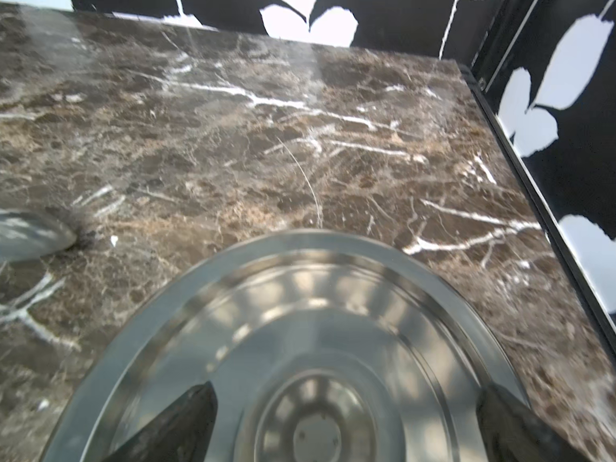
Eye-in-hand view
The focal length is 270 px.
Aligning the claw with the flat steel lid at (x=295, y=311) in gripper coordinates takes 3.2 centimeters left and 2.8 centimeters down.
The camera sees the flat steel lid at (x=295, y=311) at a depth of 17.4 centimeters.
